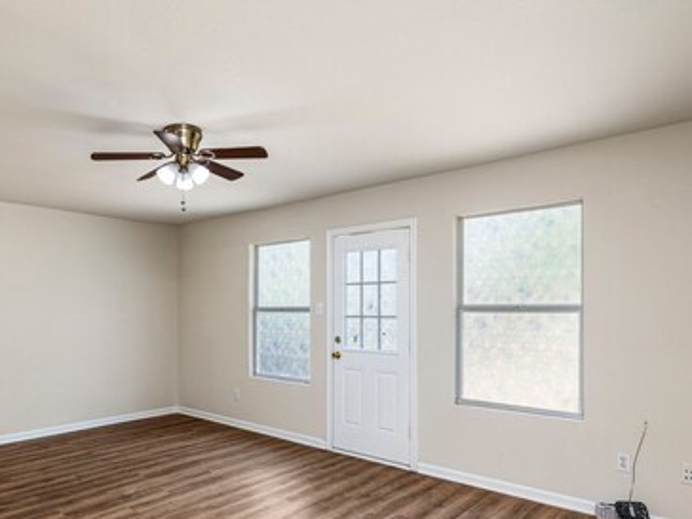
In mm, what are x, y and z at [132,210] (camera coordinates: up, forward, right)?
(543, 5445, -2410)

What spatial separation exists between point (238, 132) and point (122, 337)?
375 cm

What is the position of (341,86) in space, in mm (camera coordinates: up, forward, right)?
(867, 2721, -54)

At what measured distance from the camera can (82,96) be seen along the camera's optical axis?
8.54 ft

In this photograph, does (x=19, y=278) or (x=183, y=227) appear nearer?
(x=19, y=278)

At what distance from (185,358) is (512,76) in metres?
5.16

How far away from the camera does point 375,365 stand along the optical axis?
4712 mm

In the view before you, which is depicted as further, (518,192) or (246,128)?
(518,192)

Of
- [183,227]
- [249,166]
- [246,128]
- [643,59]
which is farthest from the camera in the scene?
[183,227]

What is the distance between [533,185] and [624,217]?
638mm

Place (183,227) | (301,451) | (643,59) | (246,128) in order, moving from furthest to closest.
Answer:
(183,227)
(301,451)
(246,128)
(643,59)

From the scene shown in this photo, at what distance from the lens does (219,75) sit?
98.7 inches

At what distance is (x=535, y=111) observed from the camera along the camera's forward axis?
3.22 meters

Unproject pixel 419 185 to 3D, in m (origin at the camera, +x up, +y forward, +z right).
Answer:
(0.61, 4.61, 0.58)

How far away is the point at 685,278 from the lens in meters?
3.47

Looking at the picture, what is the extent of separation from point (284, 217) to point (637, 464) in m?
3.73

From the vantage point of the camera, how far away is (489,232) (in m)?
4.29

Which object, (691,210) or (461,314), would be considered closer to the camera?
(691,210)

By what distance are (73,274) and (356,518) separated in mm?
4154

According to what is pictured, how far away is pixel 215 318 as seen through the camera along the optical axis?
20.1 feet

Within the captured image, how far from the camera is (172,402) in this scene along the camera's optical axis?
6.37 metres

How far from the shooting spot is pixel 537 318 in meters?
3.99

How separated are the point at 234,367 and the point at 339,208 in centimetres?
230
